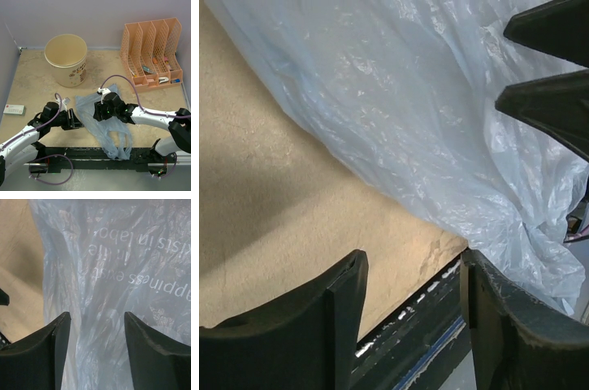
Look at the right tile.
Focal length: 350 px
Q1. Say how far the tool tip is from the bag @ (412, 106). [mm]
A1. 95

